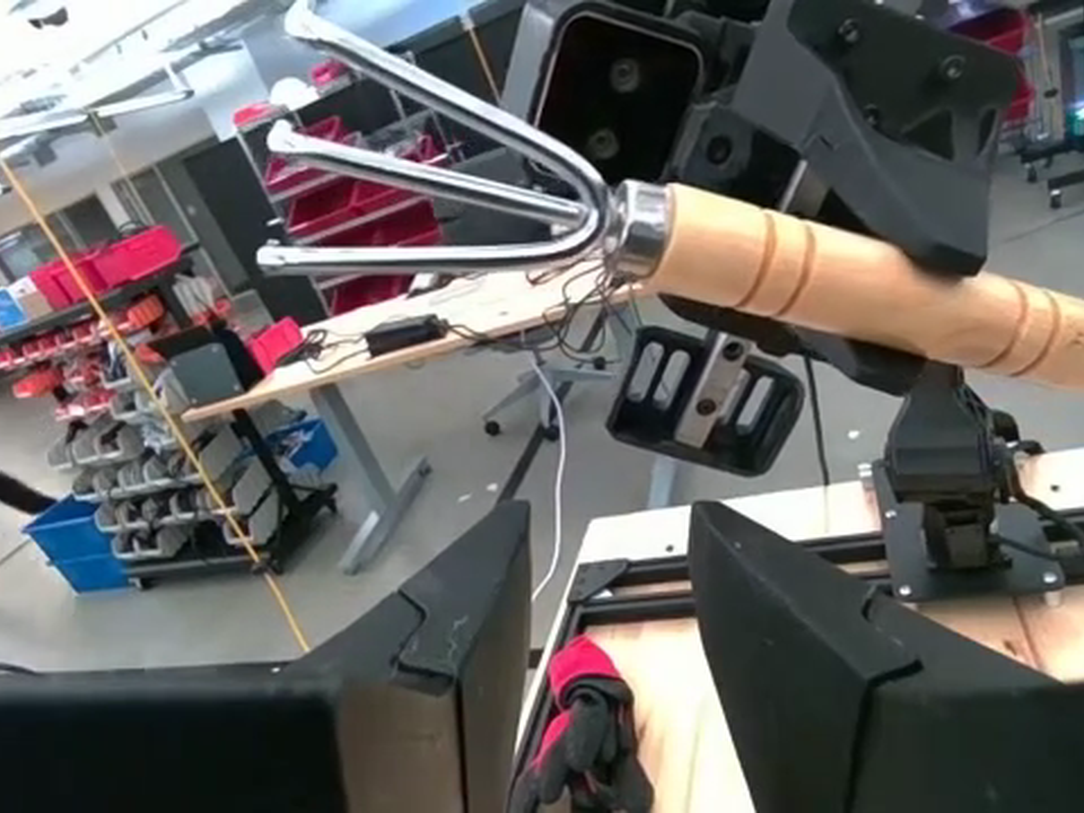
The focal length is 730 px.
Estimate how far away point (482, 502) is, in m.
2.908
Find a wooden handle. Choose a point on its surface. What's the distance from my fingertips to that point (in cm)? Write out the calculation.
Where the fingertips would meet: pixel (615, 541), depth ≈ 11.0 cm
Wooden handle: pixel (755, 260), depth ≈ 11.3 cm
Forward = object depth - fingertip depth = 11.3 - 11.0 = 0.3 cm
Right of the fingertips ≈ 2.2 cm
Down from the fingertips ≈ -4.3 cm
Straight-line distance = √(forward² + right² + down²) = √(0.3² + 2.2² + (-4.3)²) = 4.8 cm
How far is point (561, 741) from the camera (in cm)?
57.1
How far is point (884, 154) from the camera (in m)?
0.136
